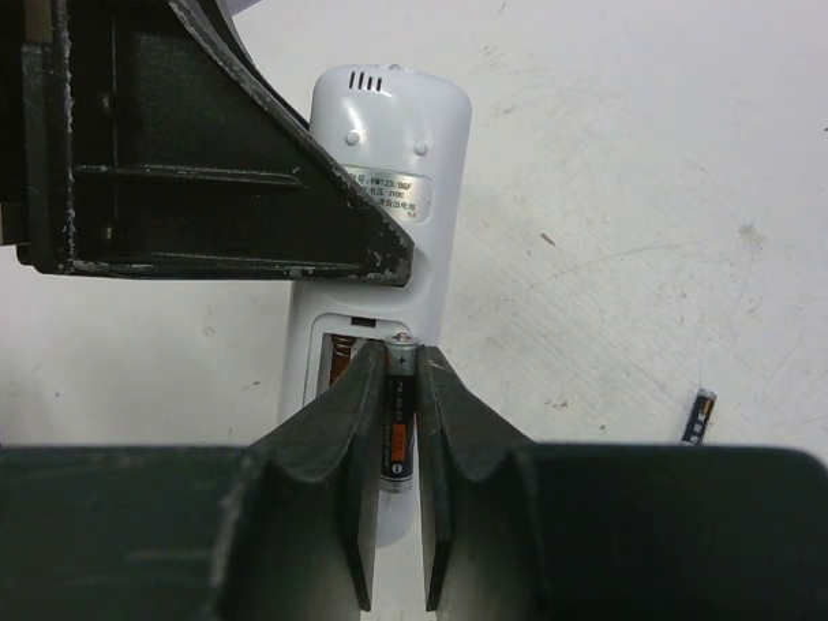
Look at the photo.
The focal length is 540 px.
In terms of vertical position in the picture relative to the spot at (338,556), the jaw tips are further up.
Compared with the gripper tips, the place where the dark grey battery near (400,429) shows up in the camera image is lower.
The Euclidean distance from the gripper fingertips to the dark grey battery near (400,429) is 2cm.
